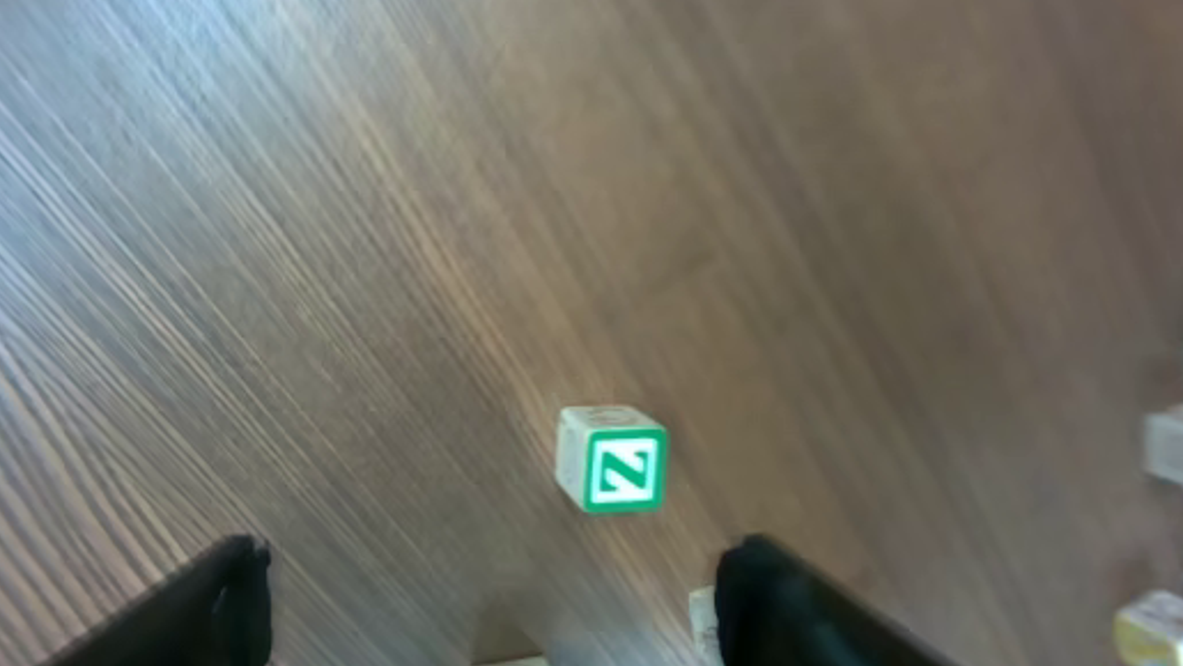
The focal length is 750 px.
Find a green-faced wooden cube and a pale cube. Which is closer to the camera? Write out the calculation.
Green-faced wooden cube: at (609, 437), depth ≈ 25.7 cm
Pale cube: at (1172, 634), depth ≈ 35.3 cm
Comparison: 25.7 < 35.3
Closer: green-faced wooden cube
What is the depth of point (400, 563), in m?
0.278
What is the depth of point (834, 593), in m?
0.075
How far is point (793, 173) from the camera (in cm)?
29.6
